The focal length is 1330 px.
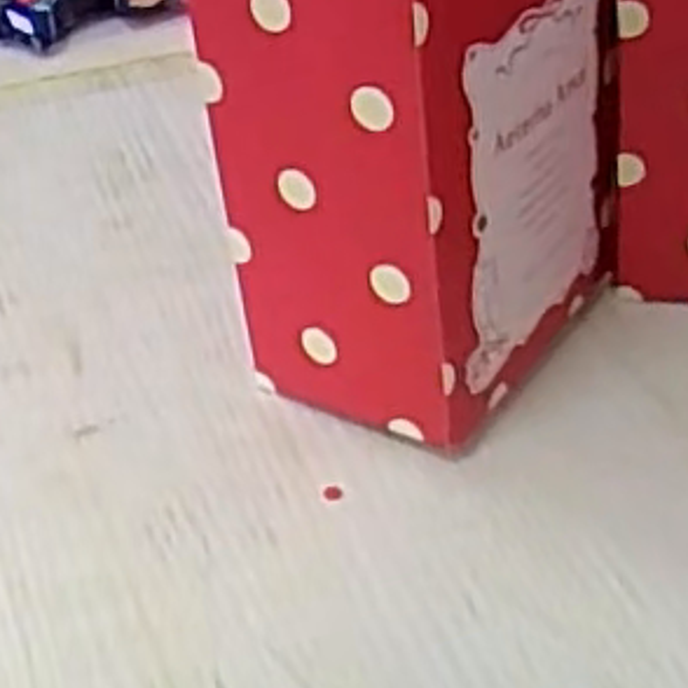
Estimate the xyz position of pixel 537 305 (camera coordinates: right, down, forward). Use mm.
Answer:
(51, -10, 350)

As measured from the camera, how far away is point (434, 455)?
0.341m

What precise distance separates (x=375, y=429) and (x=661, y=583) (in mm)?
81

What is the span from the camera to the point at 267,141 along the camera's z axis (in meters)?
0.313

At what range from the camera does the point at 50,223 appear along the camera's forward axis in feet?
1.437

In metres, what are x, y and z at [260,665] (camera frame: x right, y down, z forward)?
(-0.018, 0.069, 0.293)

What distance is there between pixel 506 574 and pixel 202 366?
11.1cm

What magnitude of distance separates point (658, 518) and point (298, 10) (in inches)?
5.83

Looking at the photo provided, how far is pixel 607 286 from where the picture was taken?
39.0 centimetres

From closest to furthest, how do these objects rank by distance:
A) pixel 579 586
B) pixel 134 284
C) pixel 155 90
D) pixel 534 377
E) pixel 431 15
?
pixel 431 15
pixel 579 586
pixel 534 377
pixel 134 284
pixel 155 90

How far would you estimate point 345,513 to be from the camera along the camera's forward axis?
1.081 feet

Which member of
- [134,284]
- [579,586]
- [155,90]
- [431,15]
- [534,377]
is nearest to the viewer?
[431,15]

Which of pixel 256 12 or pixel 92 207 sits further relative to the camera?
pixel 92 207

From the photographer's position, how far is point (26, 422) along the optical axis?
1.174 ft

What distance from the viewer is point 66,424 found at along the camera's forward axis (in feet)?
1.171

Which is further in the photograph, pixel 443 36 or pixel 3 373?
pixel 3 373

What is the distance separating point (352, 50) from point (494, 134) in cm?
4.4

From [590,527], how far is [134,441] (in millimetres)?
120

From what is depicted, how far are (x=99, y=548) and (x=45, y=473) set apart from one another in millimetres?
33

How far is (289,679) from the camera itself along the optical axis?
0.949ft

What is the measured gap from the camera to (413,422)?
1.109 ft

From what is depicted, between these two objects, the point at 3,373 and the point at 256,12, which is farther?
the point at 3,373

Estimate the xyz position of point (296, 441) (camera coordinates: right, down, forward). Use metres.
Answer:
(-0.013, 0.025, 0.352)
